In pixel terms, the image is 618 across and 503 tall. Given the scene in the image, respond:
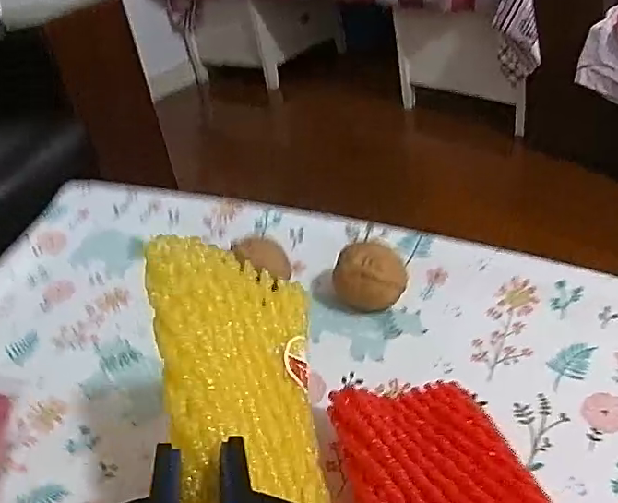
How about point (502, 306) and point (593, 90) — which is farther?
point (593, 90)

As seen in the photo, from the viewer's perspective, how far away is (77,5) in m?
0.945

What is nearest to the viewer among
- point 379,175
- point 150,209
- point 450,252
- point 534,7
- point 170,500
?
point 170,500

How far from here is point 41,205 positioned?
97.4 cm

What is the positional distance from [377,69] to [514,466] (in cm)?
191.2

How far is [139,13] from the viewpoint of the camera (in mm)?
1854

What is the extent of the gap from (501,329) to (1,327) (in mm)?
284

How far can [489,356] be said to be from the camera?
0.251m

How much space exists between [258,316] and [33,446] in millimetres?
164

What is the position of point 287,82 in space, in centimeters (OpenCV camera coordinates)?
(-6.1, -59.7, 196.0)

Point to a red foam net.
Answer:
[444,480]

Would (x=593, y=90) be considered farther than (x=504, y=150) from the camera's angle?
No

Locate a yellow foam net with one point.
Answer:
[231,369]

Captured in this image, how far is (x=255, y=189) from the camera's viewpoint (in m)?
1.414

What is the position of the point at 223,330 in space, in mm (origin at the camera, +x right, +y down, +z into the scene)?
(-21, 20, 141)

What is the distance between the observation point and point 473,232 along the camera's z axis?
1.158 metres

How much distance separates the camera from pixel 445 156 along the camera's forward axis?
1.409 metres

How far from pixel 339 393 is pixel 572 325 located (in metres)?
0.125

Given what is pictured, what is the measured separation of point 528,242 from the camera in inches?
43.63
